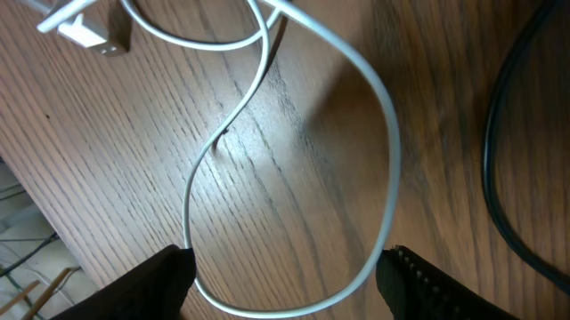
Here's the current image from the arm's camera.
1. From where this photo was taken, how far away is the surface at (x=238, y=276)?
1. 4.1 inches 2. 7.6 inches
2
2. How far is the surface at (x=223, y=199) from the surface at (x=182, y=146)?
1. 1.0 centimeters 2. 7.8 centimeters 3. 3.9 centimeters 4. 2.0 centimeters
3
